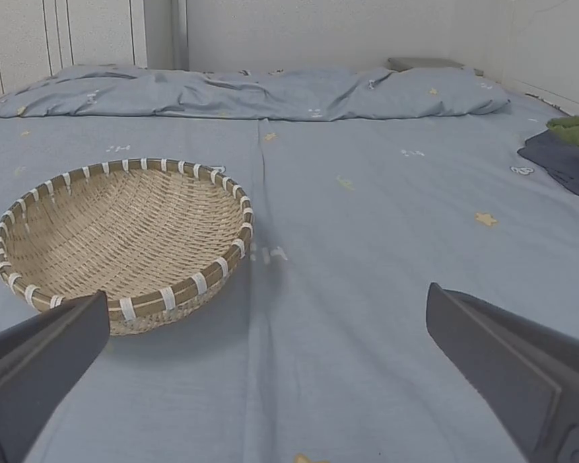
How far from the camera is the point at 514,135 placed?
775mm

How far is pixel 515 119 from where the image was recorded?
2.928 feet

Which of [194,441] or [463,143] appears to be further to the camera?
[463,143]

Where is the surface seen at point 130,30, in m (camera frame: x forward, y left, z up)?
(1.121, 0.631, 0.752)

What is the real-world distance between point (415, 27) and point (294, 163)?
5.236 ft

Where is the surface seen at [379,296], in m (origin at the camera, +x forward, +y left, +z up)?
(0.377, -0.094, -0.071)

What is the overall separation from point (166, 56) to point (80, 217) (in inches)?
54.39

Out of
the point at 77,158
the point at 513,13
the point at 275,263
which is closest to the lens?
the point at 275,263

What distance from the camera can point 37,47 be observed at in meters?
1.098

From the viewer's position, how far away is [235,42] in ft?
5.338

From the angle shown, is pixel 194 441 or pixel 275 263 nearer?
pixel 194 441

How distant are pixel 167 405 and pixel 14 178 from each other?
51.7cm

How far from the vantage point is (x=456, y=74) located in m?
1.032

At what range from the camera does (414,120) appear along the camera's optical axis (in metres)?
0.862

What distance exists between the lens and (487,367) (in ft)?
0.253

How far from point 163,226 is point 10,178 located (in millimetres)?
351

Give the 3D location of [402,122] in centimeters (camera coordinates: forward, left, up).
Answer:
(85.0, -29.5, 27.0)

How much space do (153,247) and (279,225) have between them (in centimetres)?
16.4

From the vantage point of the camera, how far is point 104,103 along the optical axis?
0.809 m

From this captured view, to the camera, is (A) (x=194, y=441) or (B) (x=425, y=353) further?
(B) (x=425, y=353)

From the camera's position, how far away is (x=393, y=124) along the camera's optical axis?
2.717ft

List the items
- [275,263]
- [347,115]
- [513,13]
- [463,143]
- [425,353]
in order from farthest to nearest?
[513,13] → [347,115] → [463,143] → [275,263] → [425,353]

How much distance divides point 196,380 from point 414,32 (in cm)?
200.4
